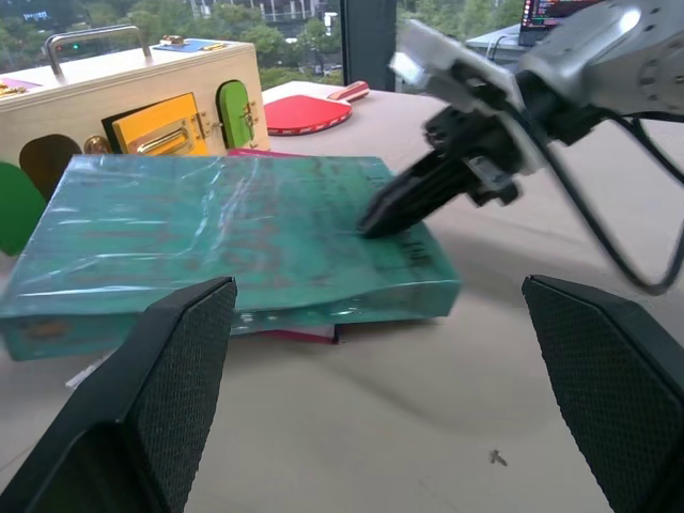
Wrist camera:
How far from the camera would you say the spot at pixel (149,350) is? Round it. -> 7 centimeters.
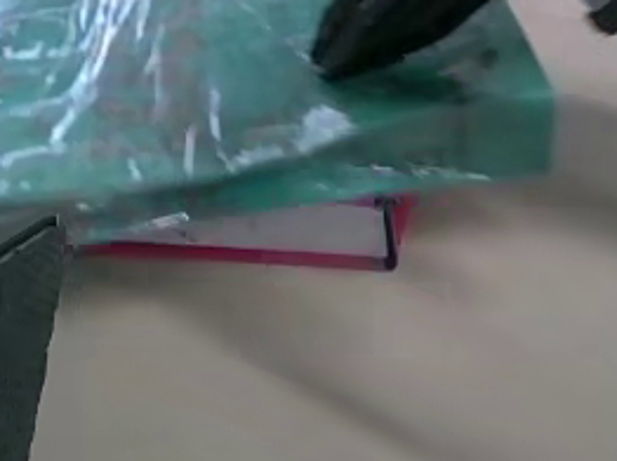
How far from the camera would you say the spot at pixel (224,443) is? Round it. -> 24 centimeters.
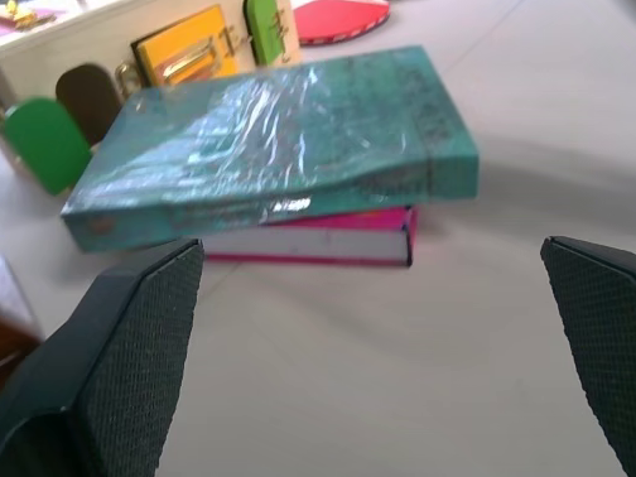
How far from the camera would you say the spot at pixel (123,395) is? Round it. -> 7 centimeters.
